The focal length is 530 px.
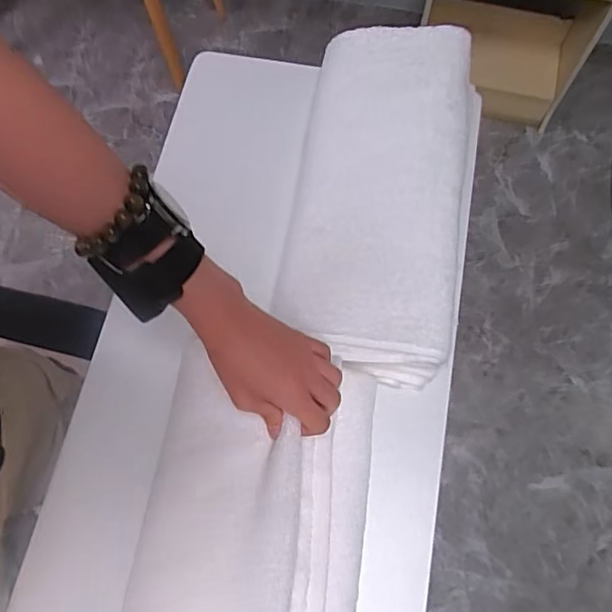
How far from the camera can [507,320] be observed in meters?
1.362

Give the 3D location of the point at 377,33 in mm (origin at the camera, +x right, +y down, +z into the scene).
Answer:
(87, -334, 648)

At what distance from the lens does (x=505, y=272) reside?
1424mm

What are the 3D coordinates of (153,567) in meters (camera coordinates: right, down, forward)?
(-0.126, 0.216, 0.439)

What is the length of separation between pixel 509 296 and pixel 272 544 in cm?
113.2

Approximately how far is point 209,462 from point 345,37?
530 millimetres

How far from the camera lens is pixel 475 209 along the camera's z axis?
1.487 metres

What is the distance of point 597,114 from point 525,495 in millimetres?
1128

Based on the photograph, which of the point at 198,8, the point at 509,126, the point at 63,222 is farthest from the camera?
the point at 198,8

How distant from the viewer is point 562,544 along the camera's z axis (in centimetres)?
120.4

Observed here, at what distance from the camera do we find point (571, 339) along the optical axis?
135.4cm

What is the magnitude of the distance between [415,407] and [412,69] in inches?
15.24

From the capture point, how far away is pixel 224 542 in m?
0.437

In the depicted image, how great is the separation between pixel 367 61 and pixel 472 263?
90.3 cm

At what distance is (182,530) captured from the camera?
1.455ft

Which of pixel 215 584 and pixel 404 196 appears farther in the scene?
pixel 404 196

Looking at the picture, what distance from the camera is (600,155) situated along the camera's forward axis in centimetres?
153.2

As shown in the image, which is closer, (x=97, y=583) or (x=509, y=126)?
(x=97, y=583)

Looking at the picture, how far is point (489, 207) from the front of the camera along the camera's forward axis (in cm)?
148.5

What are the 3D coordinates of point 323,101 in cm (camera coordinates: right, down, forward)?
(2.1, -24.5, 63.6)

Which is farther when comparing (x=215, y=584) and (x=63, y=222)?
(x=215, y=584)

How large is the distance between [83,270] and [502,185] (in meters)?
1.226

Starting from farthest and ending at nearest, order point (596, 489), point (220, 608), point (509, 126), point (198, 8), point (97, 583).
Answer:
point (198, 8) > point (509, 126) > point (596, 489) > point (97, 583) > point (220, 608)
